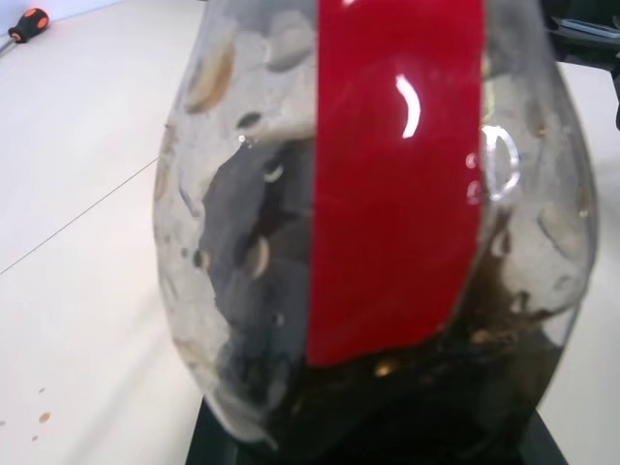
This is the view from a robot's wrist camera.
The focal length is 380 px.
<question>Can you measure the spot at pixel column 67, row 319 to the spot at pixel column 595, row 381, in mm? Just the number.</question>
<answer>293</answer>
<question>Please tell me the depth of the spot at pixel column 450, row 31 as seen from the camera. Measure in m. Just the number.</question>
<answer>0.106</answer>
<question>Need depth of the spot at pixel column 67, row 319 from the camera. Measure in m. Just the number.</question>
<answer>0.219</answer>
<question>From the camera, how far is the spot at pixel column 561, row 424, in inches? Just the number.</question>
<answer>7.2</answer>
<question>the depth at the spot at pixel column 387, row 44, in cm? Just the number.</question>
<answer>9.7</answer>
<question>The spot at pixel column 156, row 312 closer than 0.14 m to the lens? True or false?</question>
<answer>False.</answer>
